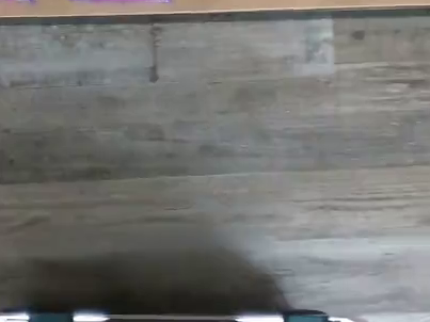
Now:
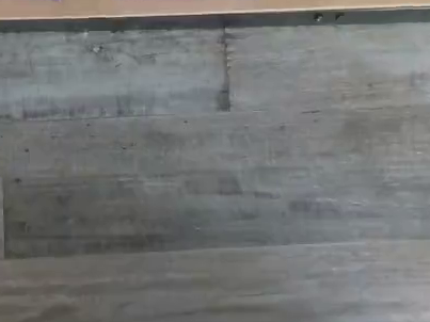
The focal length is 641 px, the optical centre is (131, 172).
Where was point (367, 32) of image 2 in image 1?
[254, 26]
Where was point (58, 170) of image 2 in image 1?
[36, 123]
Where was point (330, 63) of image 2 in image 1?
[227, 48]
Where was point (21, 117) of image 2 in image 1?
[10, 86]
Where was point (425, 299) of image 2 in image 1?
[289, 212]
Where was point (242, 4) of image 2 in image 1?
[162, 8]
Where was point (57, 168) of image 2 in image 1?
[35, 122]
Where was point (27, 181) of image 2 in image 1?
[14, 131]
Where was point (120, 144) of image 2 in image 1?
[79, 105]
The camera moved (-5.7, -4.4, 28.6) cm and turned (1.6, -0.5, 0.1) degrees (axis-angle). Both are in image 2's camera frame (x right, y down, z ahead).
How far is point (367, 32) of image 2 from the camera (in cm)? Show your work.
Match in image 1: (254, 26)
Lens distortion: small
Without the rotation = (254, 26) rotated by (-1.6, 0.5, -0.1) degrees = (259, 44)
Shift in x = 259 − 367 = -108 px
Pixels from centre = 259 − 131 = 128 px
Depth = (focal length × move right − pixels from centre × move ahead) ÷ shift = (641 × (-5.7) − 128 × 28.6) ÷ (-108) = (-3653.7 − 3660.8) ÷ (-108) = -7314.5 ÷ (-108) = 67.7 cm
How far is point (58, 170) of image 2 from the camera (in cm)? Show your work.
Match in image 1: (36, 123)
Lens distortion: small
Without the rotation = (36, 123) rotated by (-1.6, 0.5, -0.1) degrees = (42, 141)
Shift in y = 141 − 170 = -29 px
Pixels from centre = 141 − 172 = -31 px
Depth = (focal length × move down − pixels from centre × move ahead) ÷ shift = (641 × (-4.4) − (-31) × 28.6) ÷ (-29) = (-2820.4 − (-886.6)) ÷ (-29) = -1933.8 ÷ (-29) = 66.7 cm
